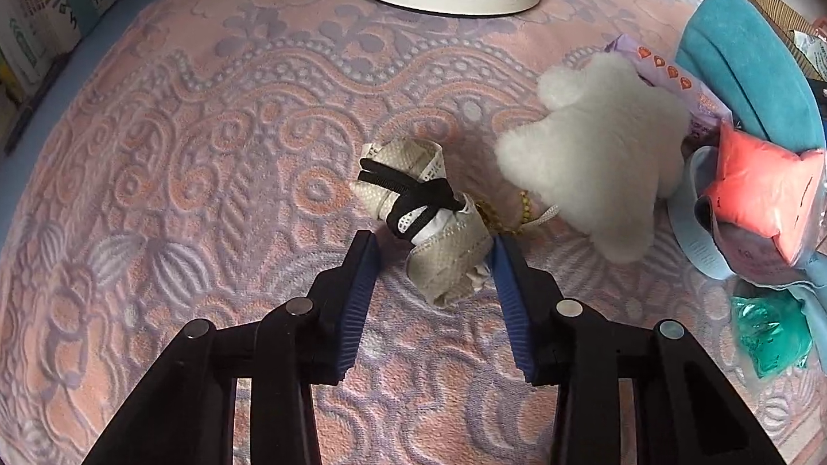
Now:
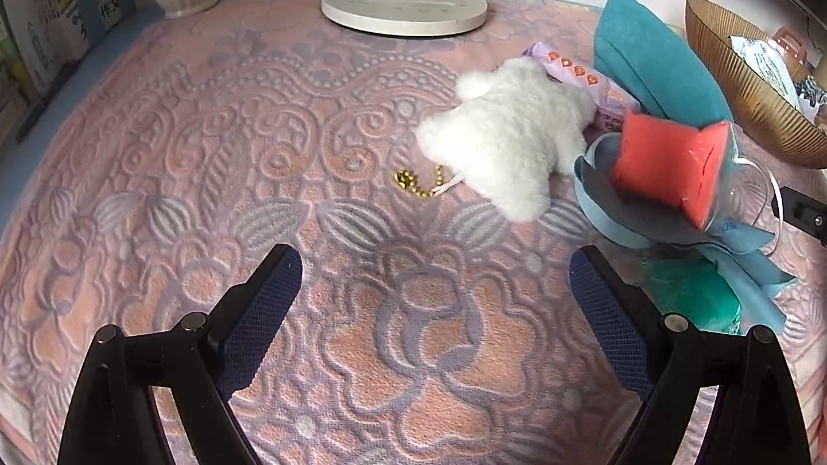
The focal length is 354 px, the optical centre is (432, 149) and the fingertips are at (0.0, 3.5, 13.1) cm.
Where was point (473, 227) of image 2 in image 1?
[570, 270]
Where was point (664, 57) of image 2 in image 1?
[766, 63]
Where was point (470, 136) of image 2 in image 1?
[570, 158]
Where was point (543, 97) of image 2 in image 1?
[647, 109]
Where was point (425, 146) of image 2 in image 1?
[511, 168]
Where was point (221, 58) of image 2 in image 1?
[230, 44]
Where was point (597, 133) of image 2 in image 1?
[691, 147]
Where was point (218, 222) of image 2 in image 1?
[246, 279]
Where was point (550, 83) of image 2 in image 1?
[646, 88]
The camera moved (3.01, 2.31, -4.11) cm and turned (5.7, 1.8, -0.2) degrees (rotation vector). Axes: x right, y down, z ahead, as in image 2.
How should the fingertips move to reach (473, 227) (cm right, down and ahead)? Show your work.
In image 1: (570, 270)
Lens distortion: too large to triangulate
Depth by eye ≈ 16.1 cm
Right of the camera = (x - centre x) × depth / focal length = (473 - 432) × 16.1 / 354 = 1.9 cm
Down from the camera = (y - centre y) × depth / focal length = (227 - 149) × 16.1 / 354 = 3.5 cm
Offset = (right, down, depth) - fingertips = (1.9, 3.5, 16.1) - (0.0, 3.5, 13.1) = (1.9, 0.0, 3.0) cm
Would closing now pinch that exact spot? no
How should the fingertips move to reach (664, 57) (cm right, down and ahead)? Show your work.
In image 1: (766, 63)
Lens distortion: too large to triangulate
Depth by eye ≈ 16.1 cm
Right of the camera ≈ 12.9 cm
Down from the camera ≈ -5.1 cm
Offset = (right, down, depth) - fingertips = (12.9, -5.1, 16.1) - (0.0, 3.5, 13.1) = (12.9, -8.6, 3.0) cm
Would closing now pinch that exact spot? no
